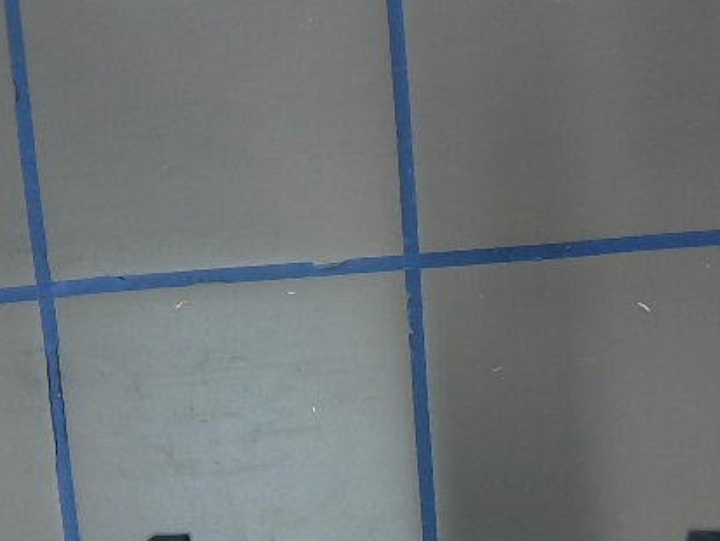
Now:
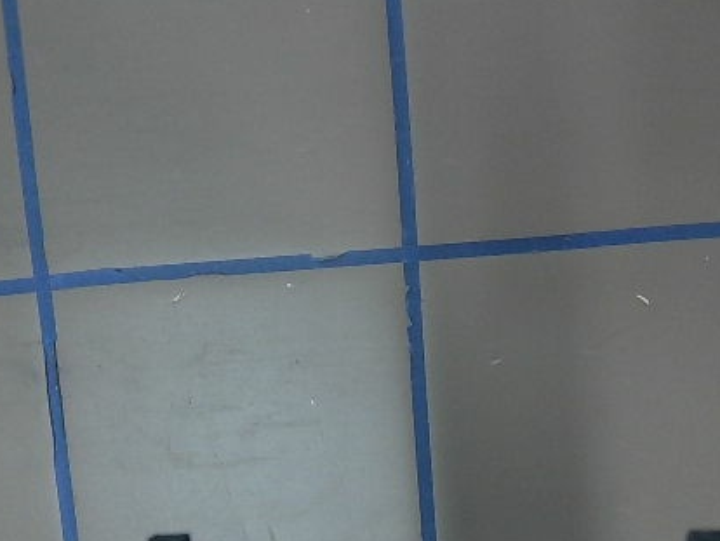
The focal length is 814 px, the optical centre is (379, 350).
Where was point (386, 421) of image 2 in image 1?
[388, 429]
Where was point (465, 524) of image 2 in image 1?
[466, 531]
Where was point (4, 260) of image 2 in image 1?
[7, 267]
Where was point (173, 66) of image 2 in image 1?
[175, 75]
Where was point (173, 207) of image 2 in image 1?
[175, 215]
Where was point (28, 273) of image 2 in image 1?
[31, 281]
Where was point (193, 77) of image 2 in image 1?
[196, 86]
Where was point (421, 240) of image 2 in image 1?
[423, 248]
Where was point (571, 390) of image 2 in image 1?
[572, 398]
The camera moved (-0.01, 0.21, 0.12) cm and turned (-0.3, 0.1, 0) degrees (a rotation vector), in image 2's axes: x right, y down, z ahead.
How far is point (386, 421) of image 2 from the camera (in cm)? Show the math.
Match in image 1: (388, 429)
Lens distortion: small
Corrected for the turn = (388, 429) rotated by (0.3, -0.1, 0) degrees = (387, 425)
Disparity in y = 425 − 421 = 4 px, too small to triangulate
Estimated depth ≈ 53.6 cm
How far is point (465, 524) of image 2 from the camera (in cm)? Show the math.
Match in image 1: (466, 531)
Lens distortion: small
Corrected for the turn = (466, 531) rotated by (0.3, -0.1, 0) degrees = (464, 526)
Disparity in y = 526 − 524 = 2 px, too small to triangulate
Estimated depth ≈ 54.3 cm
